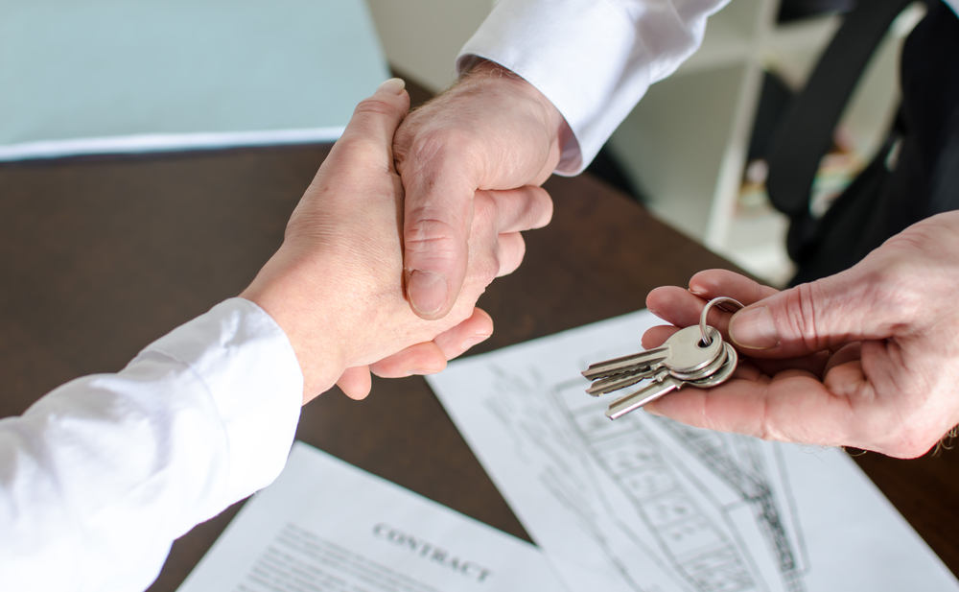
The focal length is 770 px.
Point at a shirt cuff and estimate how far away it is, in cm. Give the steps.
Pixel: (243, 386)
Endpoints: (216, 307), (273, 478)
Size in pixels = √((273 - 216)² + (478 - 307)²) = 180 px
True size ≈ 6.6 cm
Distance = focal length × true size / size in pixels = 770 × 6.6 / 180 = 28.2 cm
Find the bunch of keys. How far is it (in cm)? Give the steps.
Pixel: (667, 367)
Endpoints: (593, 395), (727, 343)
Size in pixels = √((727 - 593)² + (395 - 343)²) = 144 px
True size ≈ 5.5 cm
Distance = focal length × true size / size in pixels = 770 × 5.5 / 144 = 29.4 cm
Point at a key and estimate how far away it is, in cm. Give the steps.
Pixel: (657, 360)
Endpoints: (586, 390), (721, 343)
Size in pixels = √((721 - 586)² + (390 - 343)²) = 143 px
True size ≈ 5.5 cm
Distance = focal length × true size / size in pixels = 770 × 5.5 / 143 = 29.6 cm
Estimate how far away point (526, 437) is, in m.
0.42
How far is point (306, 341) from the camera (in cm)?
30.5
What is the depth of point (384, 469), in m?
0.40
